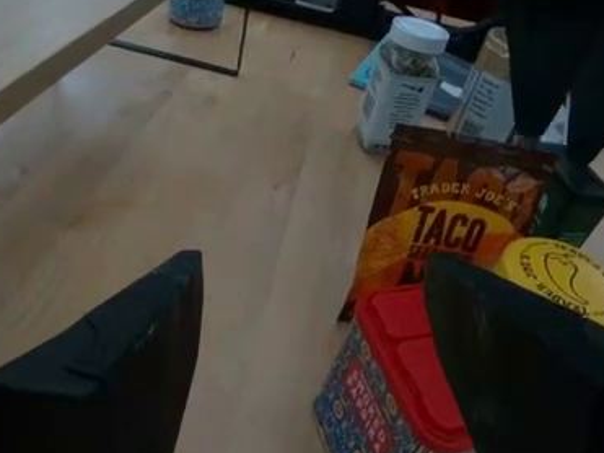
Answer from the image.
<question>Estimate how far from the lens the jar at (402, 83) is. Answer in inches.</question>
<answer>16.2 inches</answer>
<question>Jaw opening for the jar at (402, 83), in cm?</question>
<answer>5.0 centimeters</answer>
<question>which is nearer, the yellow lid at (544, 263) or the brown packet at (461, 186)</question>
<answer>The yellow lid</answer>
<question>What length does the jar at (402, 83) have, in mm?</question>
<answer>109 millimeters</answer>
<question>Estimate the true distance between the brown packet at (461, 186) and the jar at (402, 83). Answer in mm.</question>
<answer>178 millimeters</answer>
